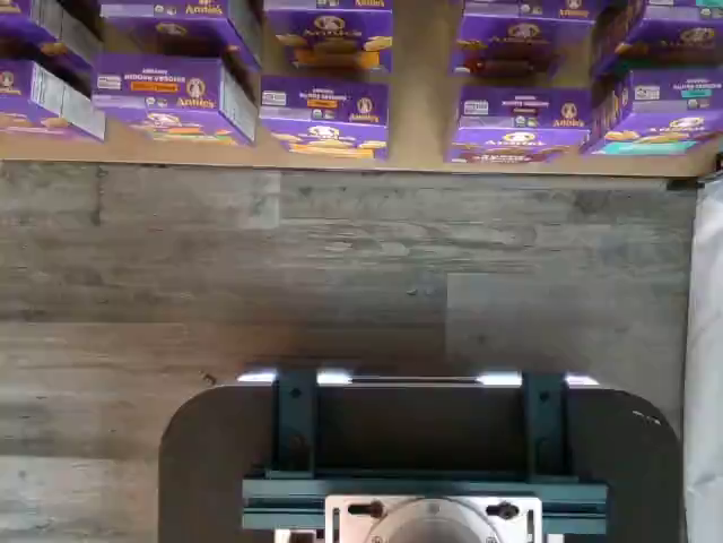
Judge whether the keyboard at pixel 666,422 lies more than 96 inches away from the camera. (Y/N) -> No keyboard in this image
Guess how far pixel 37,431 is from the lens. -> 40.2 inches
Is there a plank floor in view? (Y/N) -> Y
